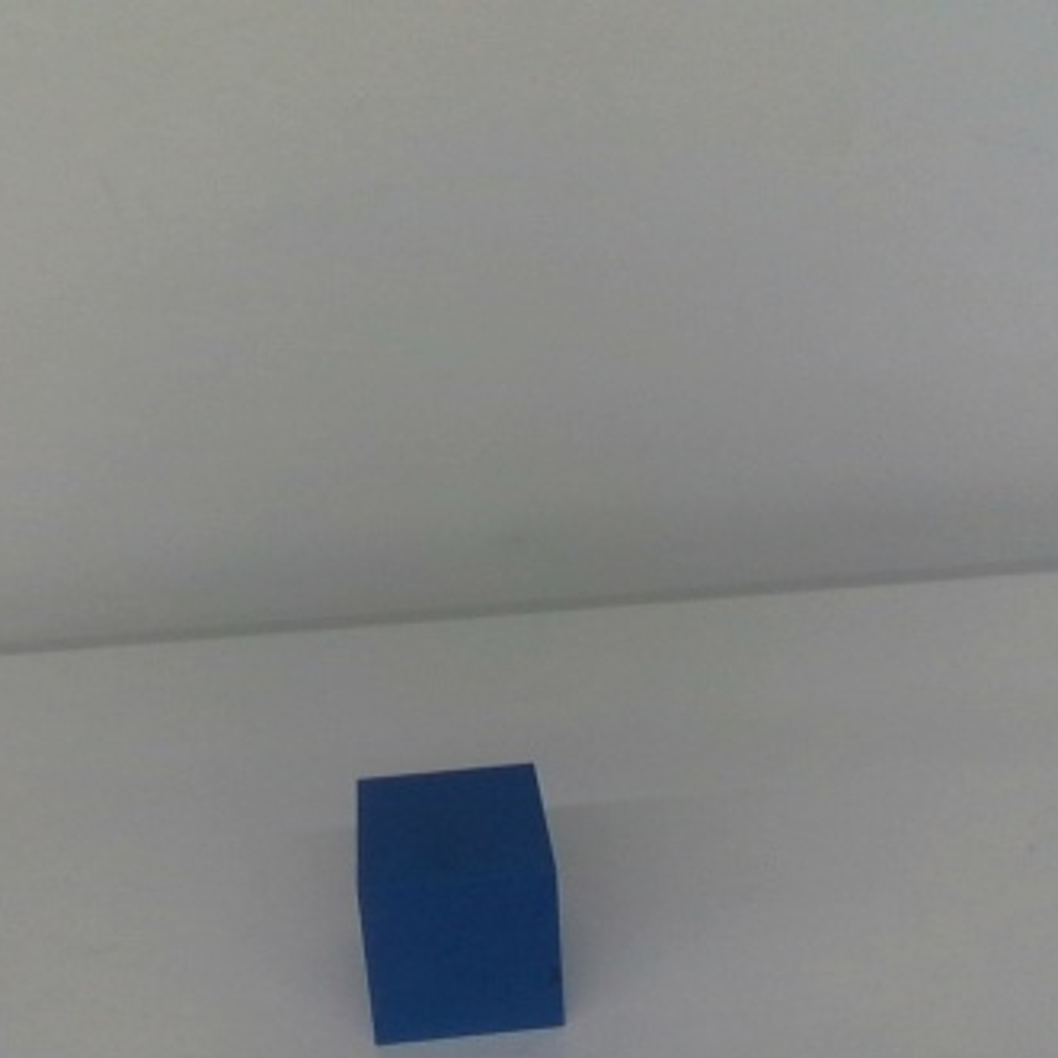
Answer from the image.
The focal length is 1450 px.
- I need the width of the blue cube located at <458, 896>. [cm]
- The blue cube located at <458, 896>: about 4.8 cm.
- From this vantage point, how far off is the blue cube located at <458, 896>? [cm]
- It's 35.3 cm away.
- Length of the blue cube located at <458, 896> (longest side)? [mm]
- That's around 68 mm.
